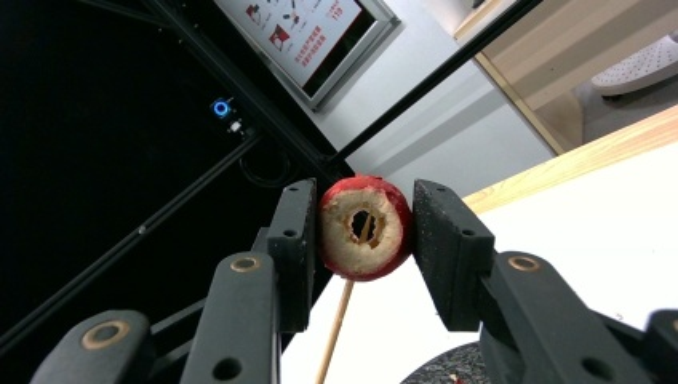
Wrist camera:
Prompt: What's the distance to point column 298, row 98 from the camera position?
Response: 175 centimeters

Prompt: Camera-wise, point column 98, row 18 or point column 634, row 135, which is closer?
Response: Point column 634, row 135

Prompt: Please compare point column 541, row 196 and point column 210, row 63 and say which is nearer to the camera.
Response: Point column 541, row 196

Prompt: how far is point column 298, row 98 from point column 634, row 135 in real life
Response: 155 centimeters

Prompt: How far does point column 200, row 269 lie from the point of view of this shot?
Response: 129 centimeters

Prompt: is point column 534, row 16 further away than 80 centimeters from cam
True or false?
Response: True

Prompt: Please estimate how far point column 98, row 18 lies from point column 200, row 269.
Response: 106 centimeters

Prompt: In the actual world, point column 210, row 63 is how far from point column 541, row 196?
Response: 141 centimeters

